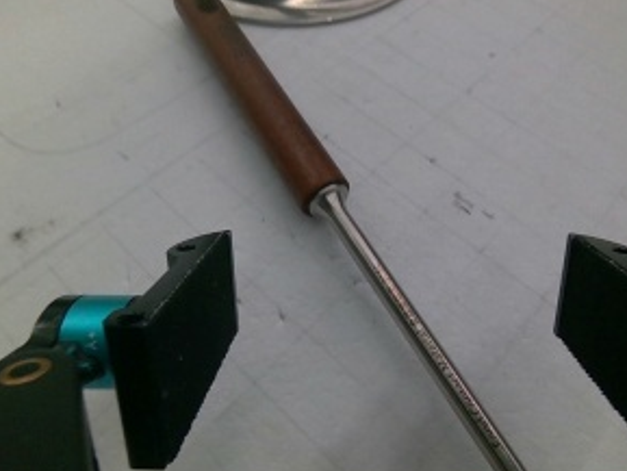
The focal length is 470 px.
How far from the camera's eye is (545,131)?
0.180m

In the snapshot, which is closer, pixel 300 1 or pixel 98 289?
pixel 98 289

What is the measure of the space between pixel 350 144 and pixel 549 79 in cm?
9.6

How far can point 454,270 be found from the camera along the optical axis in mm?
149

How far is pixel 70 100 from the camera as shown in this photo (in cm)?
18.8

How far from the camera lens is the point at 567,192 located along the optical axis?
6.48 inches

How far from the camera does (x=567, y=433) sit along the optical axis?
123 mm

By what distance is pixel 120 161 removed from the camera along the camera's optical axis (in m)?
0.173

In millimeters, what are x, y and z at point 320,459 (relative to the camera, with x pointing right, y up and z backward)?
(2, -58, -122)

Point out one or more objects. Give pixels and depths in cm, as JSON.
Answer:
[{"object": "wooden handle", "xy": [261, 98], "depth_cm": 16.4}]

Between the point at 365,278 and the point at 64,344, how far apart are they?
0.090 m

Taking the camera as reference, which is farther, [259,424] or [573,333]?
[259,424]

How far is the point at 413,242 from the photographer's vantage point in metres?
0.155

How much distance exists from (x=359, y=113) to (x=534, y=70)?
3.27 inches

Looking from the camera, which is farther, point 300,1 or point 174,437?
point 300,1

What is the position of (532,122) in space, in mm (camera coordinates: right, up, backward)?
(88, 45, -182)

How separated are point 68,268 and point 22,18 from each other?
131 millimetres

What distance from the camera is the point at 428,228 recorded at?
0.157 meters
